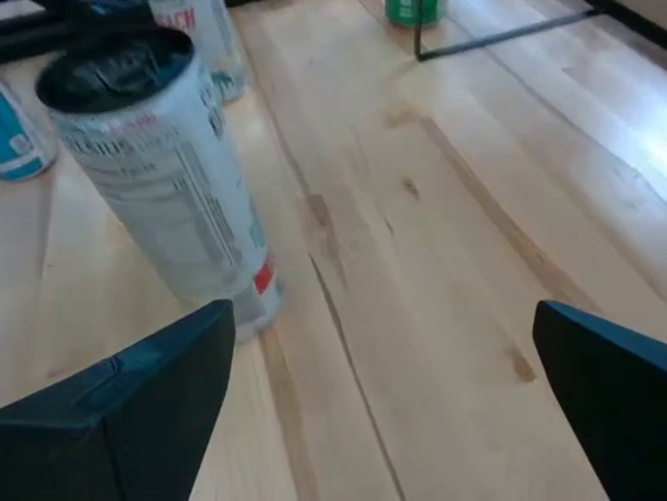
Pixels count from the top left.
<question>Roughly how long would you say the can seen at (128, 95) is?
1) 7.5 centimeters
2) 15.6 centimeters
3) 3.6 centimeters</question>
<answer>2</answer>
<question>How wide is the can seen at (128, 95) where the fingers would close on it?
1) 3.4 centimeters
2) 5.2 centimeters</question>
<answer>2</answer>
